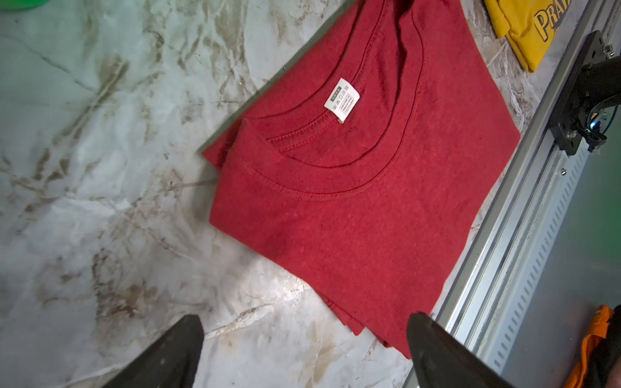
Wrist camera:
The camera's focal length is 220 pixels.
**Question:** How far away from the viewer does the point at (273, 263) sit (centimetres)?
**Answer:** 16.3 cm

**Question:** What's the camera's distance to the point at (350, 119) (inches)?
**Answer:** 6.6 in

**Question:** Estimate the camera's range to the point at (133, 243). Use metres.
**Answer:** 0.131 m

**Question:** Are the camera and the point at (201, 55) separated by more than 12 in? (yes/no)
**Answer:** No

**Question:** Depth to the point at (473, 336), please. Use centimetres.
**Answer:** 25.1 cm

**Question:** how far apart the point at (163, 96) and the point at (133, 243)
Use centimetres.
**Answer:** 8.7 cm

